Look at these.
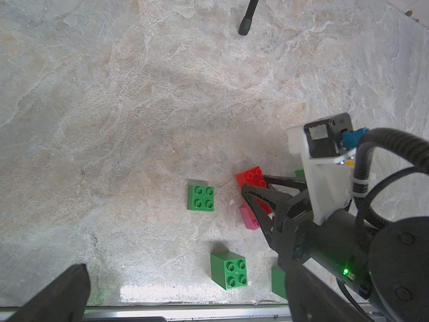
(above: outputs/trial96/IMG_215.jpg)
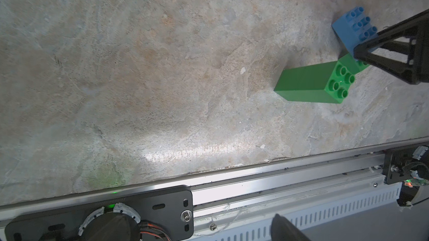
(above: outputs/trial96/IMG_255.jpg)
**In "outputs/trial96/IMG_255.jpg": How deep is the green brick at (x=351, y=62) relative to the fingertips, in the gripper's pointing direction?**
0.211 meters

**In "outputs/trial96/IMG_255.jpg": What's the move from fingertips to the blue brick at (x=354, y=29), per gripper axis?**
0.221 meters to the right / 0.094 meters up / 0.213 meters forward

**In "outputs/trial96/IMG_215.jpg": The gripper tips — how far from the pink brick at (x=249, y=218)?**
0.229 meters

